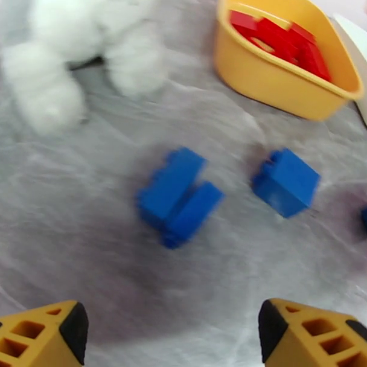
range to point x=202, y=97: 22.2 cm
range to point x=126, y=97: 20.6 cm
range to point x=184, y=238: 14.1 cm
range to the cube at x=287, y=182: 16.7 cm
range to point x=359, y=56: 24.1 cm
